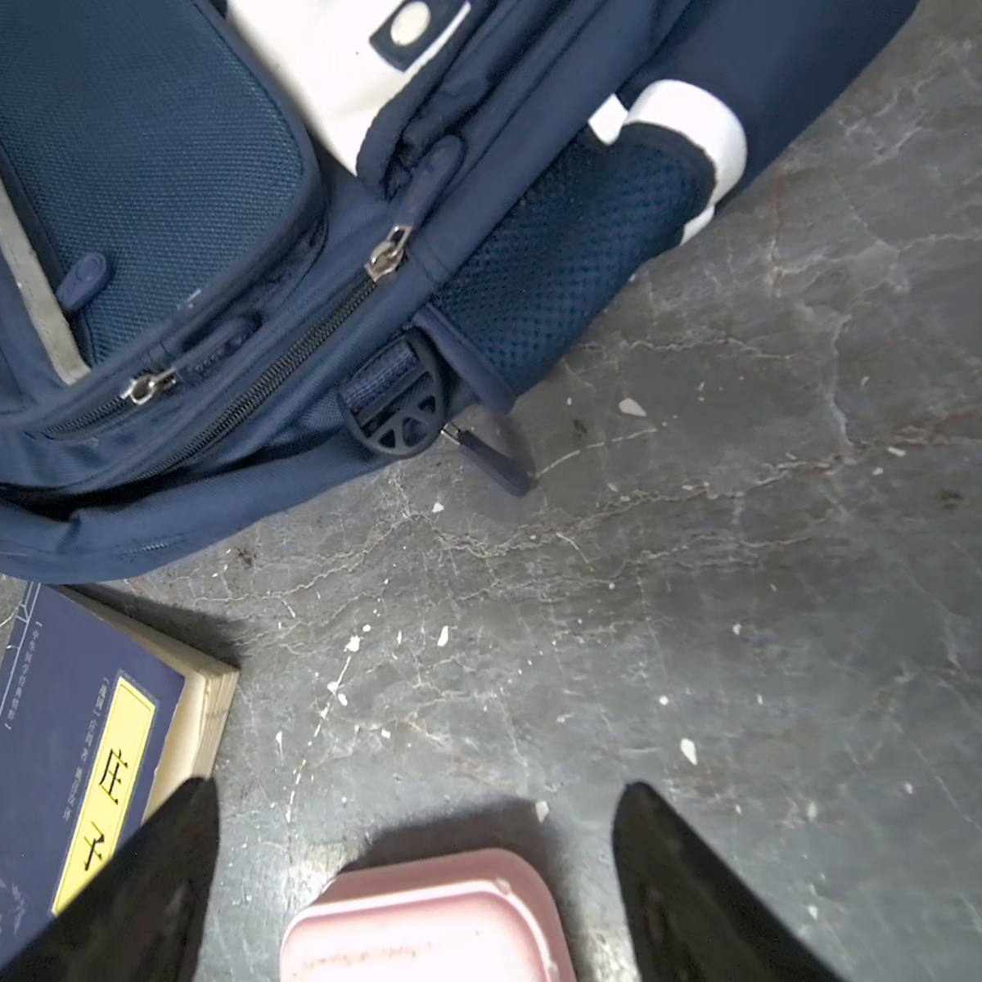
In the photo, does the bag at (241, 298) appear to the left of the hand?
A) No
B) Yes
B)
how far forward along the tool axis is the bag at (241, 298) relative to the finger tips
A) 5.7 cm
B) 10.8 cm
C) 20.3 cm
B)
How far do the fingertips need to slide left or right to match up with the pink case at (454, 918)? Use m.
right by 0.011 m
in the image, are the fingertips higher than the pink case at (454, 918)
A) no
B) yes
B)
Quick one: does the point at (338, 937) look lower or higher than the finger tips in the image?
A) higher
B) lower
B)
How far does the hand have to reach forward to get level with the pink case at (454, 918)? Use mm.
28 mm
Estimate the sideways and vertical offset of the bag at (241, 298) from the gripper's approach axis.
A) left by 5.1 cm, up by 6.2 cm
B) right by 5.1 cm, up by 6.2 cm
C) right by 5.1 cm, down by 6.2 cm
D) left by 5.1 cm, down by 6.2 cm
A)
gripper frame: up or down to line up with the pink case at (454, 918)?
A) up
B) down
B)
